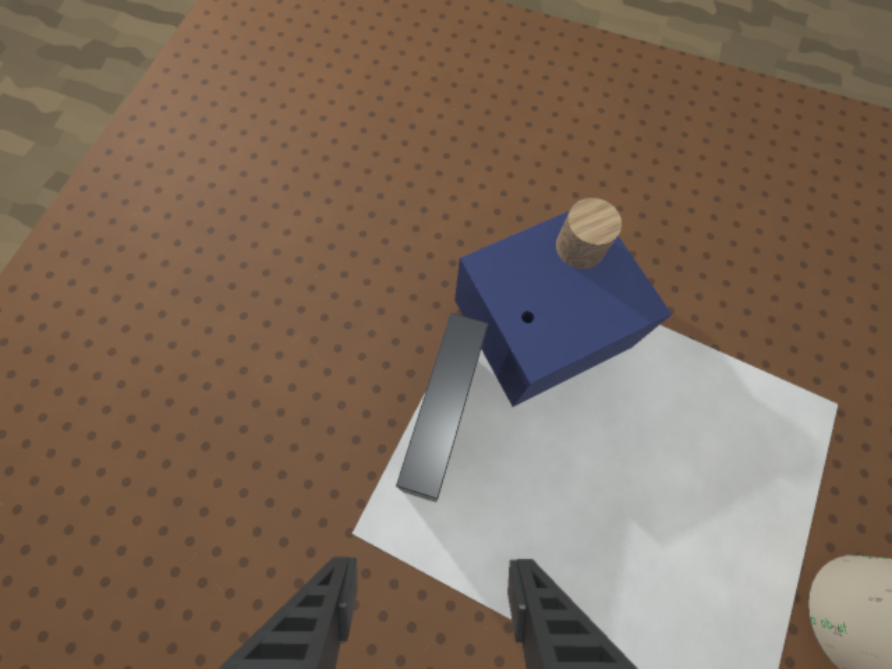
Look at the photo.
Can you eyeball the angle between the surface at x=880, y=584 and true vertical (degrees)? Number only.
0

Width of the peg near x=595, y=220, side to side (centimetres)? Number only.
3

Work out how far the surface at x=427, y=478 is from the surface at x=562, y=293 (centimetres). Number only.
14

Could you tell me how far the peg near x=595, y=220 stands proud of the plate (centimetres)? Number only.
3

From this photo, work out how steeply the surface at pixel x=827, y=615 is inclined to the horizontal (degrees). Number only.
90

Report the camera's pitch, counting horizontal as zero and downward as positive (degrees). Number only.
70

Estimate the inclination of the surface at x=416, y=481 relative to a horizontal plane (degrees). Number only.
0

